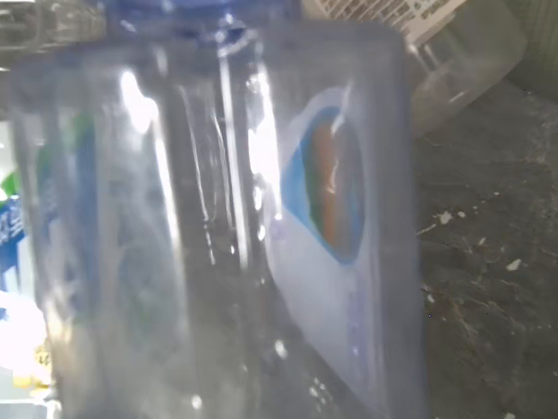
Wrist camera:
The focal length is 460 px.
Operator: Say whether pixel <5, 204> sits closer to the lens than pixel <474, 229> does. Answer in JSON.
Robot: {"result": true}
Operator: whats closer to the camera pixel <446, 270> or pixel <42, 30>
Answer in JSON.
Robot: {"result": "pixel <42, 30>"}
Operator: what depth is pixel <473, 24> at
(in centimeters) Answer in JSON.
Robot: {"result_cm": 14.1}
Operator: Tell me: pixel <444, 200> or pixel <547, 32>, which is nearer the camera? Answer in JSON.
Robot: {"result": "pixel <547, 32>"}
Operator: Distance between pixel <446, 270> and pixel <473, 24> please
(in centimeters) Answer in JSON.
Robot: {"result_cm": 9.9}
